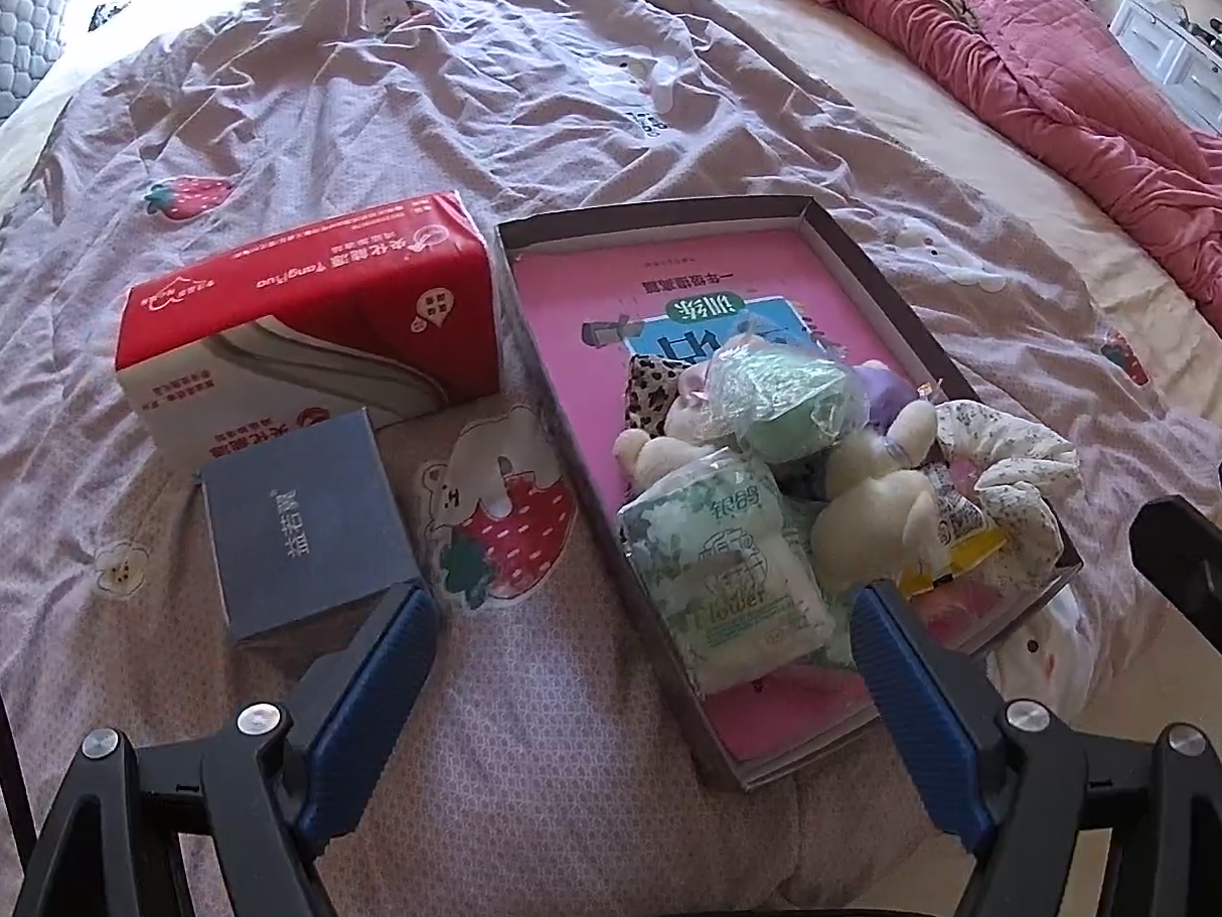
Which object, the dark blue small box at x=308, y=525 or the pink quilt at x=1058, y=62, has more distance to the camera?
The pink quilt
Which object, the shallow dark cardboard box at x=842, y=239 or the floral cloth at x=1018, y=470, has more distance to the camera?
The shallow dark cardboard box
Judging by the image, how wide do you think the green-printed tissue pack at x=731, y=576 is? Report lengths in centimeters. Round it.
6 centimeters
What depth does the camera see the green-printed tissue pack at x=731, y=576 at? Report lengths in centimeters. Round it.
21 centimeters
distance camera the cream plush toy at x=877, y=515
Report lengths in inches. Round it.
8 inches
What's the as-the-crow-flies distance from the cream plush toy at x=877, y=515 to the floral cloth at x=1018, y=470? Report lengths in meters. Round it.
0.09 meters
